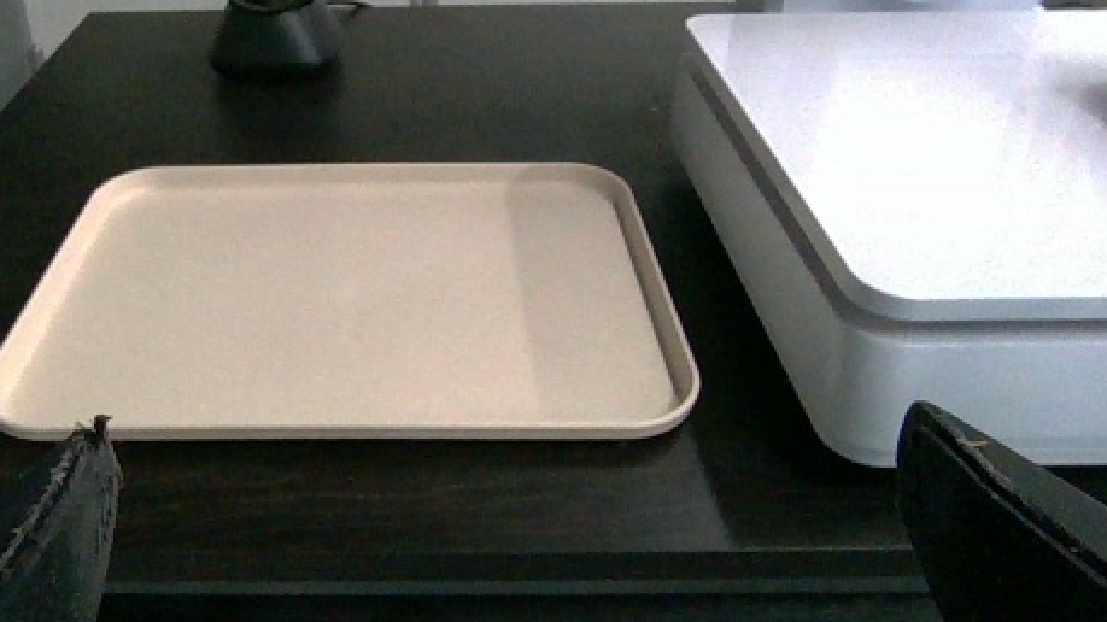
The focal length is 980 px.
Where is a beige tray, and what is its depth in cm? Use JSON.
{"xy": [218, 300], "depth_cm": 48.9}
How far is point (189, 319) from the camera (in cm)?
47.6
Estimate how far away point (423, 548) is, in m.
0.358
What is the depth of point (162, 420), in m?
0.413
